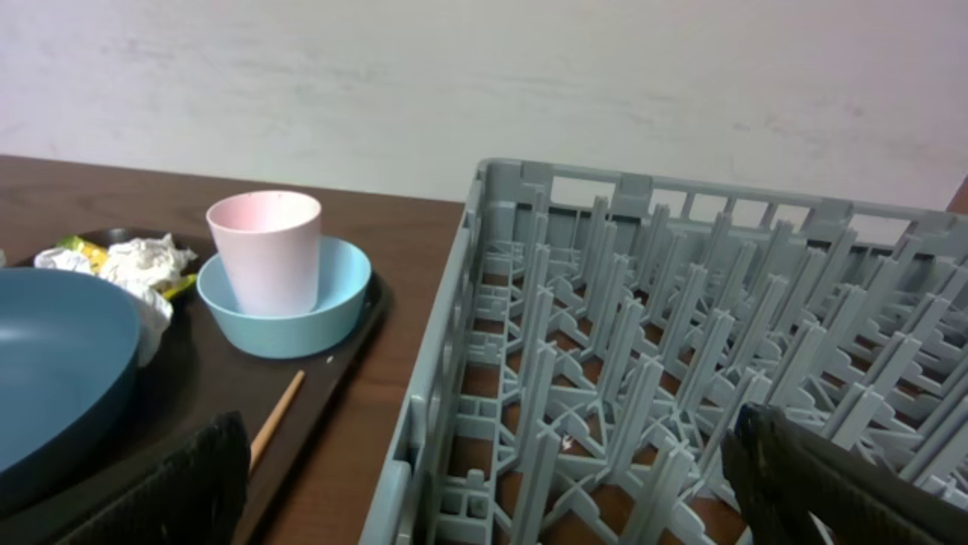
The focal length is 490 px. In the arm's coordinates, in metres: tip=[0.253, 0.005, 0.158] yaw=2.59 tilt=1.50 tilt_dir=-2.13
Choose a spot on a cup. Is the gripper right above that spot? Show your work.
Cup: pixel (277, 265)
Where the gripper would land: below the picture
Error right in the picture ≈ -0.131 m
Error up in the picture ≈ 0.220 m
Picture right, in the arm's axes = (cos(yaw), sin(yaw)) = (cos(2.59), sin(2.59)) = (-0.852, 0.524)
Picture up, in the arm's axes = (-sin(yaw), cos(yaw)) = (-0.524, -0.852)
Move = error right · picture right + error up · picture up = -0.131 · (-0.852, 0.524) + 0.220 · (-0.524, -0.852) = (-0.004, -0.256) m
New position = tip + move = (0.253, 0.005) + (-0.004, -0.256) = (0.249, -0.251) m
Length of the move = √((-0.004)² + (-0.256)²) = 0.256 m
Lined up (within 0.02 m)? 0.256 ≥ 0.02, so no
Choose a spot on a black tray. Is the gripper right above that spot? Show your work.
Black tray: pixel (203, 379)
Where the gripper would land: below the picture
Error right in the picture ≈ -0.172 m
Error up in the picture ≈ 0.176 m
Picture right, in the arm's axes = (cos(yaw), sin(yaw)) = (cos(2.59), sin(2.59)) = (-0.852, 0.524)
Picture up, in the arm's axes = (-sin(yaw), cos(yaw)) = (-0.524, -0.852)
Move = error right · picture right + error up · picture up = -0.172 · (-0.852, 0.524) + 0.176 · (-0.524, -0.852) = (0.054, -0.240) m
New position = tip + move = (0.253, 0.005) + (0.054, -0.240) = (0.307, -0.235) m
Length of the move = √(0.054² + (-0.240)²) = 0.246 m
Lined up (within 0.02 m)? 0.246 ≥ 0.02, so no
